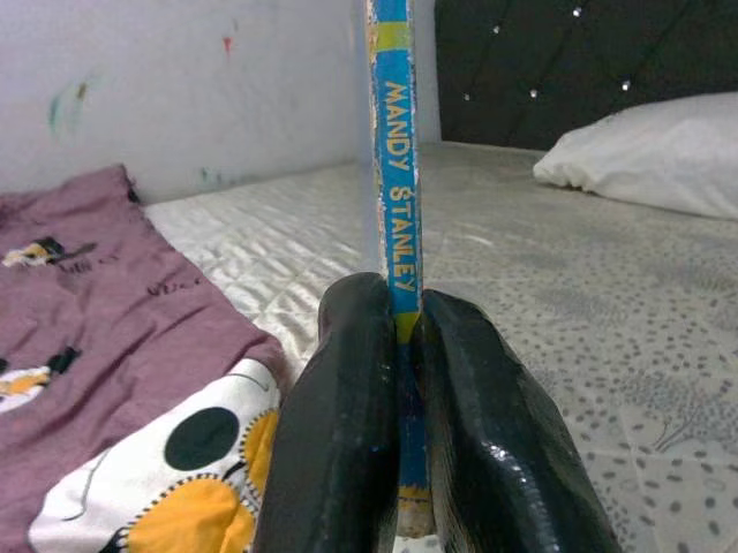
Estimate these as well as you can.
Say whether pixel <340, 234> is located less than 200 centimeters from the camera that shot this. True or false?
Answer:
True.
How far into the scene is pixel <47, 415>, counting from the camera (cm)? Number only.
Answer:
41.8
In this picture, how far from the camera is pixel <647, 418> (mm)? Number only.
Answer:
360
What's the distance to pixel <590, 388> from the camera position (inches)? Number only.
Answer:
15.7
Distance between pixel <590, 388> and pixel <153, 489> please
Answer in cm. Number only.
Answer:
34.6
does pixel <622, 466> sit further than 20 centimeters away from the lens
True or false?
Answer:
True.
